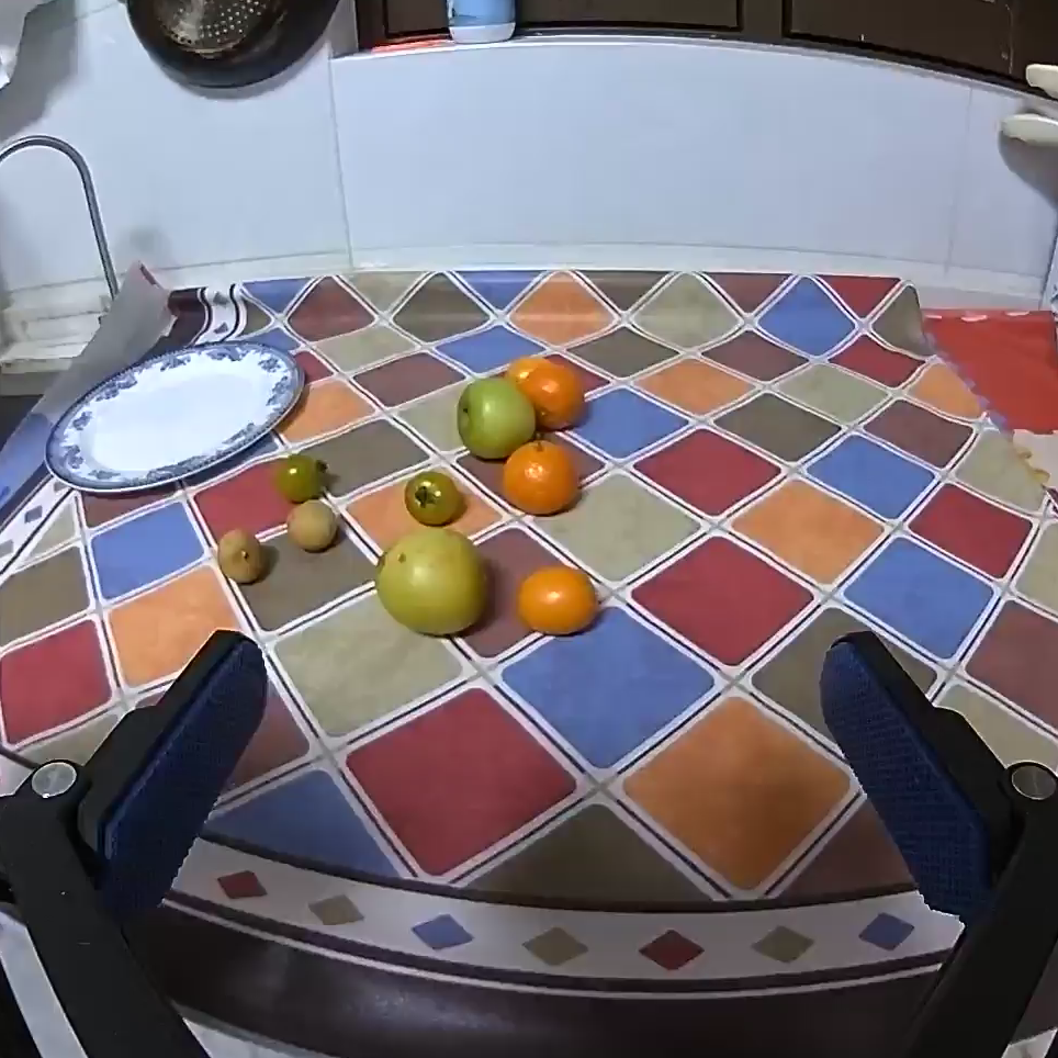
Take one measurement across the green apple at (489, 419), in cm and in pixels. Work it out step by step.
Actual size ~ 4.7 cm
Endpoints: (461, 439), (525, 395)
Size in pixels = sqrt((525 - 461)**2 + (439 - 395)**2) = 78 px
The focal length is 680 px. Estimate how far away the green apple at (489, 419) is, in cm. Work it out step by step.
Depth = focal length * actual size / size in pixels = 680 * 4.7 / 78 = 41.0 cm
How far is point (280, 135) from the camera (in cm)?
55.4
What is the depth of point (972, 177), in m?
0.527
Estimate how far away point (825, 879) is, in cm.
19.0
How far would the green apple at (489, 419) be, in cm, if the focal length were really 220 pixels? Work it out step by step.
Depth = focal length * actual size / size in pixels = 220 * 4.7 / 78 = 13.3 cm
